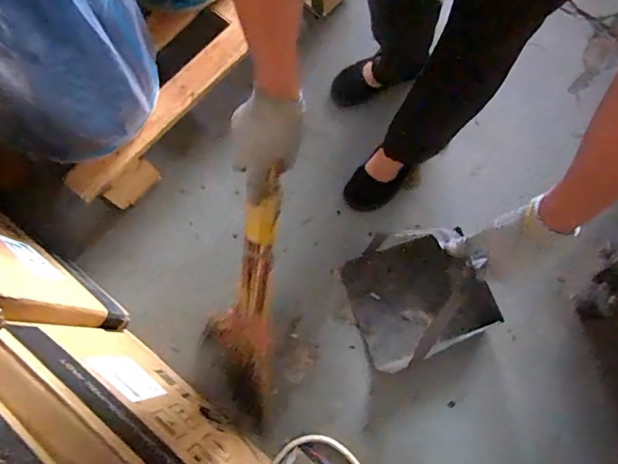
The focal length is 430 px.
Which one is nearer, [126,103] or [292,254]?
[126,103]

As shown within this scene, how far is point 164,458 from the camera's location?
558mm

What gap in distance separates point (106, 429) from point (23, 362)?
5.19 inches

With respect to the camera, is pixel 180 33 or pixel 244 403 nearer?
pixel 244 403

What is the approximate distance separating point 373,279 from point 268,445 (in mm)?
403

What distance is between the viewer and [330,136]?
107.1 centimetres

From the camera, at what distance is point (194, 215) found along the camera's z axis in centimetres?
104.7

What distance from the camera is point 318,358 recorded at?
0.933 meters

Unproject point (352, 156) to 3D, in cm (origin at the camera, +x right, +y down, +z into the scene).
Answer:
(10.5, -18.4, 104.6)

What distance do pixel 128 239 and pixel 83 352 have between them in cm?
28.9

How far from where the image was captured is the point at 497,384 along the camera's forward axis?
91.4 cm

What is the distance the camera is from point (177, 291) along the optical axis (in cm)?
100.1

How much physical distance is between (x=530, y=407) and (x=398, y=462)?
0.306m

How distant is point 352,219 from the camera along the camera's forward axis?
3.303 feet

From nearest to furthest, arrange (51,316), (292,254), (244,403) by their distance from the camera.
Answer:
(51,316), (244,403), (292,254)

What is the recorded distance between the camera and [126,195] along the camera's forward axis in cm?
97.5

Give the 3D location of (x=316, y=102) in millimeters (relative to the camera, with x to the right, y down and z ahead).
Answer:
(19, -323, 1083)

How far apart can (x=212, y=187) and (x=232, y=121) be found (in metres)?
0.167

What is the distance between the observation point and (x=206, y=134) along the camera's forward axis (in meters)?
1.063

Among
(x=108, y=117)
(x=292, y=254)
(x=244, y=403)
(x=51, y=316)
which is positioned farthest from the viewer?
(x=292, y=254)

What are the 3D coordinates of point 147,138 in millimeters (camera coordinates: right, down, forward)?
(-338, -196, 923)

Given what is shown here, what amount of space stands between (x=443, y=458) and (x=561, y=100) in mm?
924

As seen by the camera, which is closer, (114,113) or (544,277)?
(114,113)
